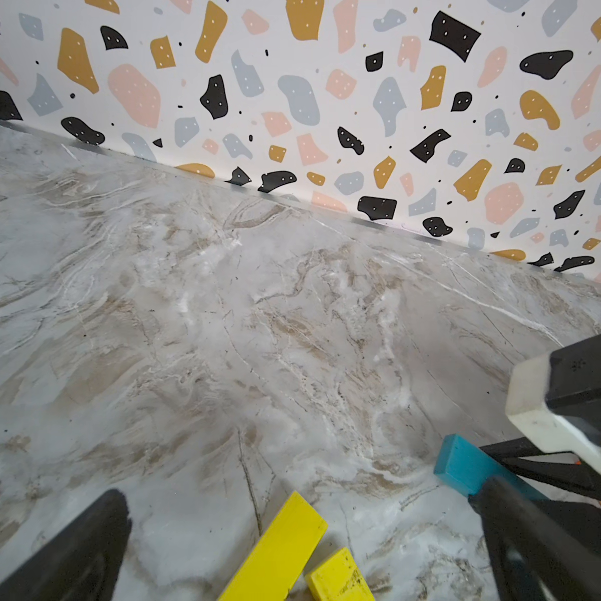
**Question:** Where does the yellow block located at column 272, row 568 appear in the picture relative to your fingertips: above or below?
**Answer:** below

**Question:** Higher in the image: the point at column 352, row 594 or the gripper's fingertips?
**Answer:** the gripper's fingertips

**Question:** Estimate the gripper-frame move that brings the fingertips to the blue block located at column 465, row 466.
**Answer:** 118 mm right, then 103 mm down, then 98 mm forward

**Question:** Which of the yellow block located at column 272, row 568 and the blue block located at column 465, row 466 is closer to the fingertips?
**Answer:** the yellow block

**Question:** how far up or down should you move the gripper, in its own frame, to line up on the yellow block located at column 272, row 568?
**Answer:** 129 mm down

